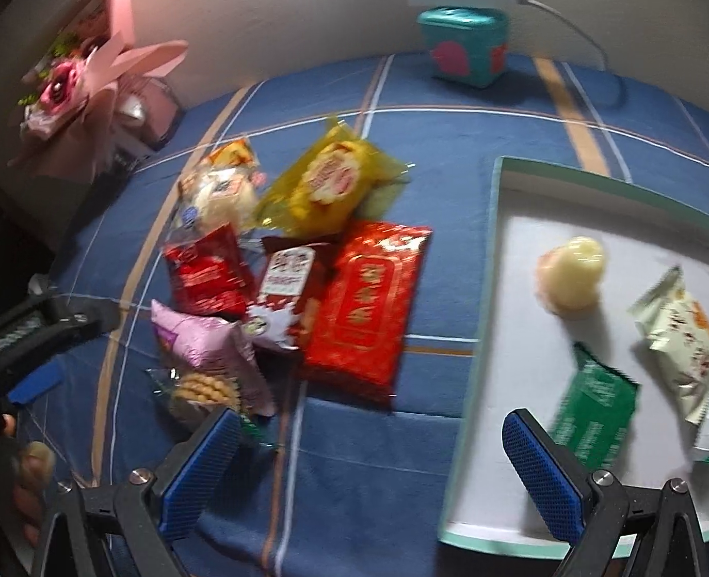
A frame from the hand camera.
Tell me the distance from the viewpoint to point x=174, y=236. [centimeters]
about 21.3 cm

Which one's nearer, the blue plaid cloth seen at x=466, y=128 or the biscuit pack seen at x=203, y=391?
the biscuit pack

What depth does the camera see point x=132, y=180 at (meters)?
about 0.405 m

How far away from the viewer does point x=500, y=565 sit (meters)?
about 0.108 m

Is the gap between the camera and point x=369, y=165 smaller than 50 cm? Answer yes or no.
yes

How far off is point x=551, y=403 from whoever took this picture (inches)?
about 5.6 in

